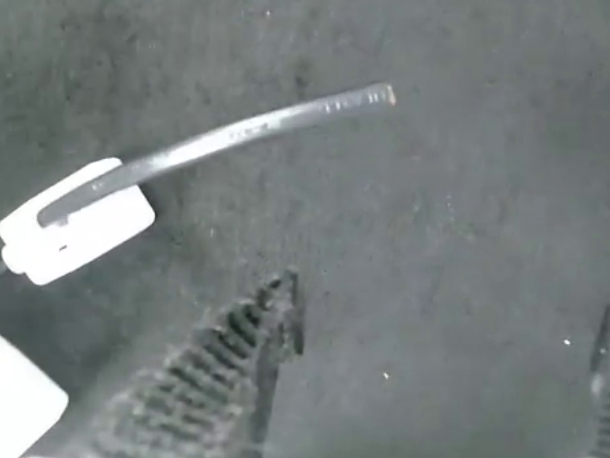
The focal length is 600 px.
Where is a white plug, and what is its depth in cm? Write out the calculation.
Pixel: (48, 253)
Endpoints: (7, 262), (134, 186)
Size in pixels = sqrt((134 - 7)**2 + (262 - 186)**2) = 148 px
True size ~ 5.6 cm
Depth = focal length * true size / size in pixels = 600 * 5.6 / 148 = 22.7 cm
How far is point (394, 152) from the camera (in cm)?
24.3
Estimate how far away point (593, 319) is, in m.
0.26
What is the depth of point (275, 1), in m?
0.23
